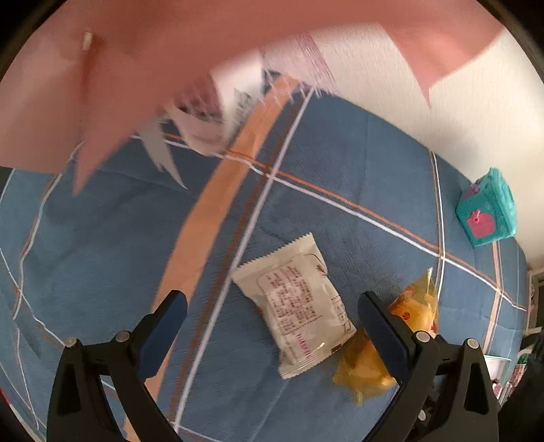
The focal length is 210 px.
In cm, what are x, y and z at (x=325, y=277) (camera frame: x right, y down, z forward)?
(3.6, 2.9, 13.3)

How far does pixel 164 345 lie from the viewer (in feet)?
0.240

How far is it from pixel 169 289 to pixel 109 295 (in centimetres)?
5.5

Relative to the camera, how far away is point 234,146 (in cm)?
16.7

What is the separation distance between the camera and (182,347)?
0.395 feet

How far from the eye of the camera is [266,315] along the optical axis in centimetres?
12.8

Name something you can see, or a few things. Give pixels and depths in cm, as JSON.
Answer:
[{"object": "white snack packet", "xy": [299, 303], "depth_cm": 12.6}, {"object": "yellow snack packet", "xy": [363, 371], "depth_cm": 10.9}, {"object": "blue checked tablecloth", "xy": [356, 163], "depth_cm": 18.3}]

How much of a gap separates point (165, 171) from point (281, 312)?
140 mm

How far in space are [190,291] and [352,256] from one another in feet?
0.404

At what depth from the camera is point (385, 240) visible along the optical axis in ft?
0.536

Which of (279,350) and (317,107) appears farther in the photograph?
(317,107)

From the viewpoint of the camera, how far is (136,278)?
0.418 ft

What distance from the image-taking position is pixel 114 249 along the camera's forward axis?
5.07 inches

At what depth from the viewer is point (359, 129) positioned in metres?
0.200

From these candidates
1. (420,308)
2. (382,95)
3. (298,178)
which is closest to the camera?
(420,308)

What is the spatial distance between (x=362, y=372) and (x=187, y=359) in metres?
0.121

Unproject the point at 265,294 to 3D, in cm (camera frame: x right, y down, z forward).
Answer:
(-0.4, 3.9, 13.1)

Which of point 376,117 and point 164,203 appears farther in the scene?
point 376,117
